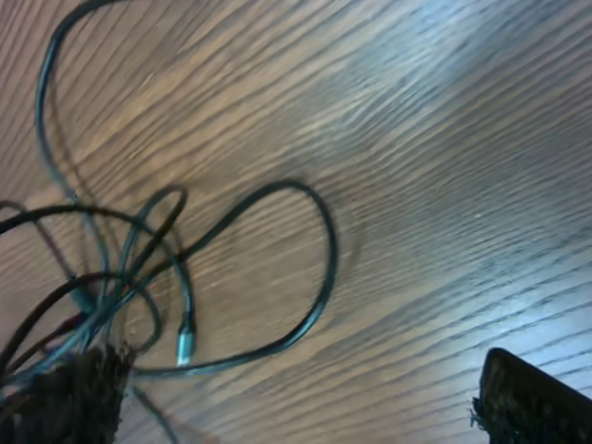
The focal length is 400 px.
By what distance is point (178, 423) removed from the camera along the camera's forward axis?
1.041ft

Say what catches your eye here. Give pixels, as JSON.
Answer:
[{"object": "blurred cables", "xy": [102, 290]}]

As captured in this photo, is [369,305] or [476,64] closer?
[476,64]

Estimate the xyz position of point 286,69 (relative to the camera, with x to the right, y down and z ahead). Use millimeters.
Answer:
(-4, -71, 187)

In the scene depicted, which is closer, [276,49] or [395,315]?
[276,49]

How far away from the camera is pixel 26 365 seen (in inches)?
14.51

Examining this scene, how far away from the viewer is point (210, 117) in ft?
0.69

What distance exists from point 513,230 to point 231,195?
142mm

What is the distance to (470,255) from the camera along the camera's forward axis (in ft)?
0.60

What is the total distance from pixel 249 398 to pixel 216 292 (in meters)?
0.08

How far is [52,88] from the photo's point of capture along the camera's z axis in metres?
0.25

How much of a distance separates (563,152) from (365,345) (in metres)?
0.14

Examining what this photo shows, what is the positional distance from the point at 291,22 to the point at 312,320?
0.509 feet

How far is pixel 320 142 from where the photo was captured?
0.632ft

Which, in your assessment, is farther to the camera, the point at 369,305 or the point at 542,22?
the point at 369,305

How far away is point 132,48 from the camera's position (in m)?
0.22

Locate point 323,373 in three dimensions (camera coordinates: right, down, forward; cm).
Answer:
(1.7, 9.1, 24.1)

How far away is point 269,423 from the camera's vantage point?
0.28 metres
